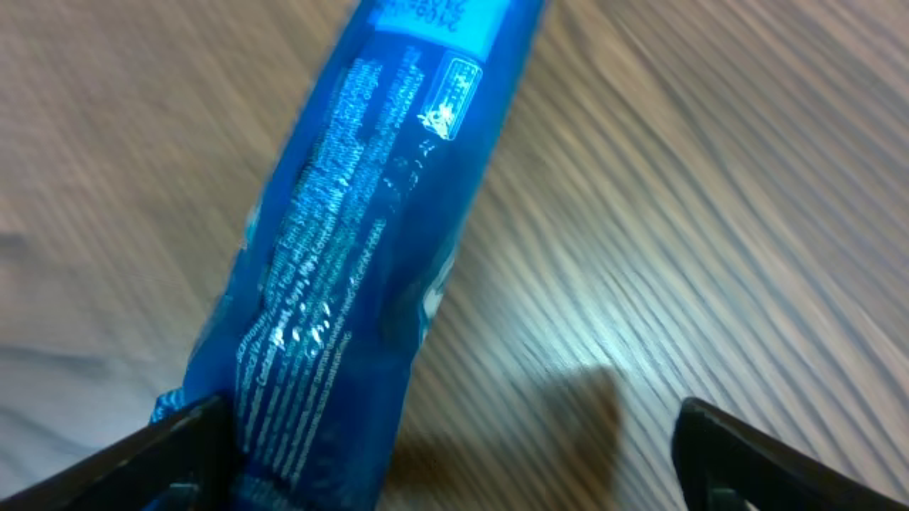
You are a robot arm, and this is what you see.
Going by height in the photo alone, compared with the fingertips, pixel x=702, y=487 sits lower.
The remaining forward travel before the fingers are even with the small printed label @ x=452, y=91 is 2.7 centimetres.
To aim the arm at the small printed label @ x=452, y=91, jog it 0.0 centimetres right and 6.2 centimetres up.
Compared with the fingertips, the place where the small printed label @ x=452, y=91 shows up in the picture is higher.
